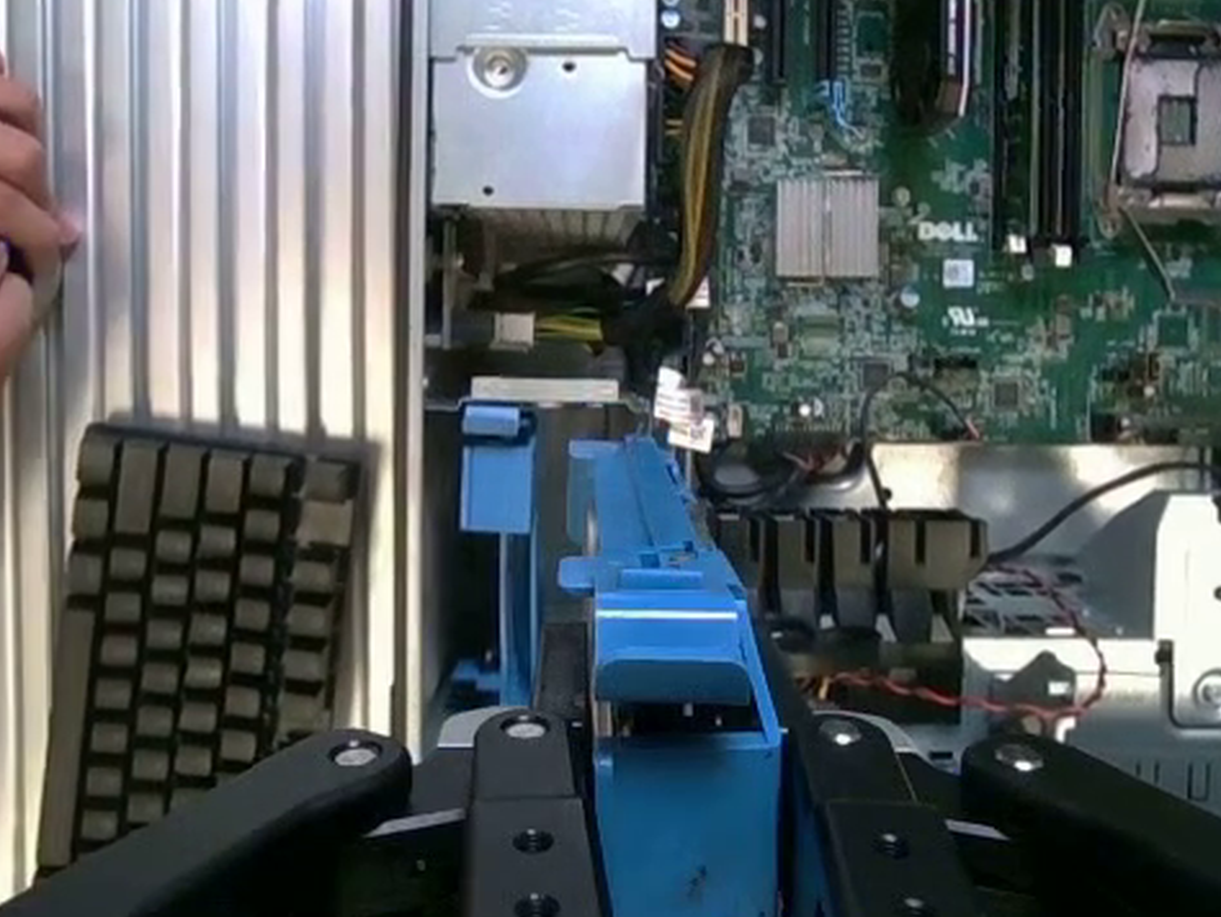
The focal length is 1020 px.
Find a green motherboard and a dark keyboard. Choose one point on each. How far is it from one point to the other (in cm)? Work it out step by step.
Green motherboard: pixel (1219, 333), depth ≈ 44.7 cm
Dark keyboard: pixel (207, 565), depth ≈ 43.6 cm
Difference across the image ≈ 45.6 cm
Depth difference = 44.7 − 43.6 = 1.1 cm
Distance = √(difference across the image² + depth difference²) = √(45.6² + 1.1²) = 45.6 cm
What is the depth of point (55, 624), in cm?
46.7
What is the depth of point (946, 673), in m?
0.37
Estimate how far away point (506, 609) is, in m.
0.34
